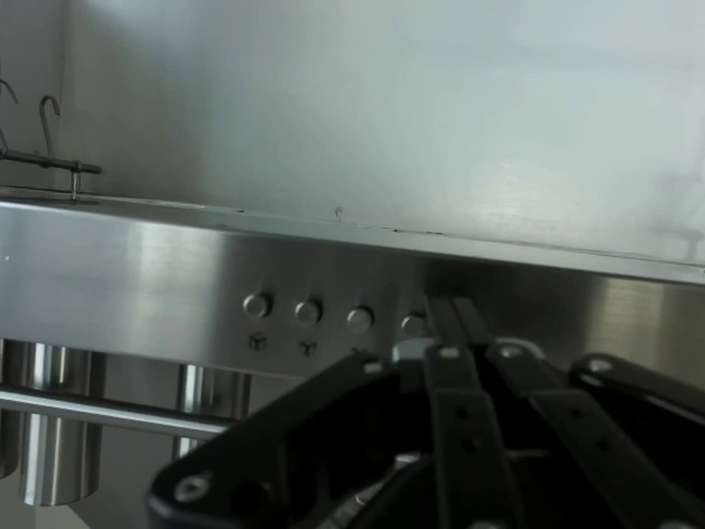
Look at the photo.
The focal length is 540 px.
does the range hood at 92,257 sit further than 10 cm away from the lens Yes
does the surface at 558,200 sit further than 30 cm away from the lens Yes
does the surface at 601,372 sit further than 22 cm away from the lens No
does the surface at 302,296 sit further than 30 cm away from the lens No
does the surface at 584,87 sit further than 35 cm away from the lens Yes
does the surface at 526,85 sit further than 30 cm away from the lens Yes
